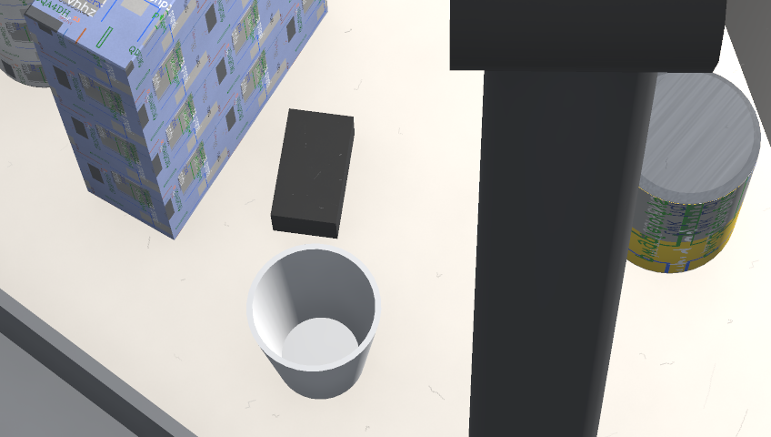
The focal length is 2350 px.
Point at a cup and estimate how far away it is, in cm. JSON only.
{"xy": [315, 318], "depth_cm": 124.8}
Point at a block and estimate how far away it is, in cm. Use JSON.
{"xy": [313, 173], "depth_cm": 125.7}
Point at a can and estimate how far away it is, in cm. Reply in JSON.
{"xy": [693, 171], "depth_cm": 116.0}
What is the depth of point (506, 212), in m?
0.759
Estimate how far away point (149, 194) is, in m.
1.218
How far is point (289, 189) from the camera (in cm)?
125.4
